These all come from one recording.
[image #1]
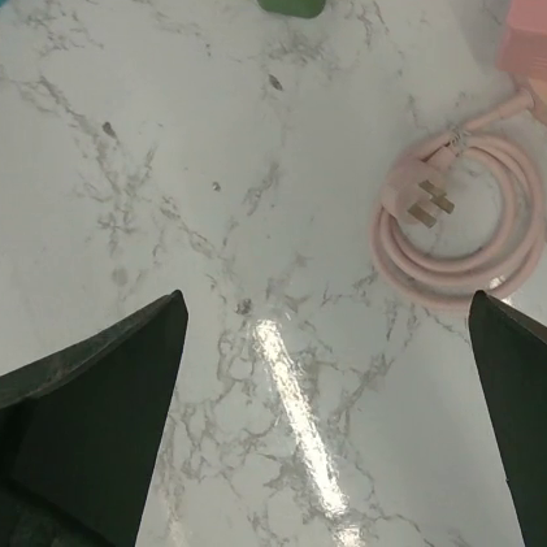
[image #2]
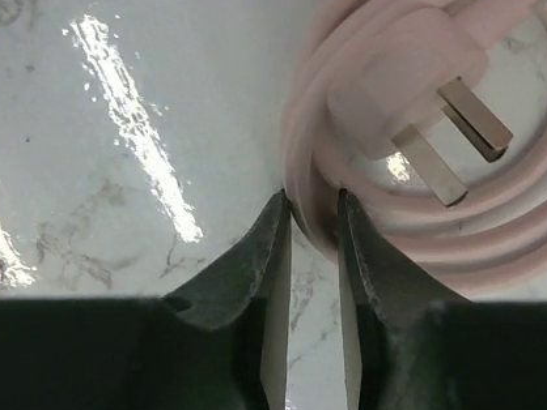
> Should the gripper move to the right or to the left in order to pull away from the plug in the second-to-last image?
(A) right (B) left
B
